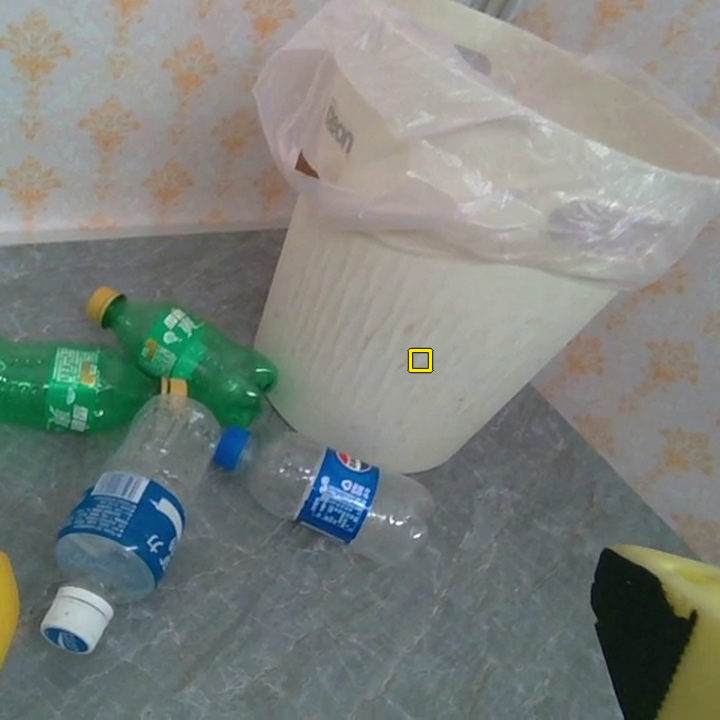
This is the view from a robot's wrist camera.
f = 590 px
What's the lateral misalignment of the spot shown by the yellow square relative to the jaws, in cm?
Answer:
8.0 centimeters to the right, roughly.
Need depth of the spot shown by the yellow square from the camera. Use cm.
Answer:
Roughly 39.6 centimeters.
